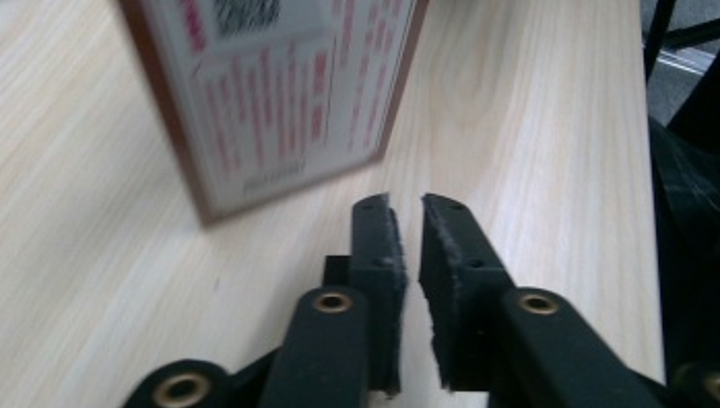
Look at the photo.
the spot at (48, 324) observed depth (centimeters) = 10.8
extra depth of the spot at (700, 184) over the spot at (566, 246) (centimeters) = 9.2
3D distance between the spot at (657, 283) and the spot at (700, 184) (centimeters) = 13.2
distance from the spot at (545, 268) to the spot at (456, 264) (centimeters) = 7.6
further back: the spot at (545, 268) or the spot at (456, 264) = spot at (545, 268)
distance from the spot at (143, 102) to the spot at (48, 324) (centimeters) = 7.0
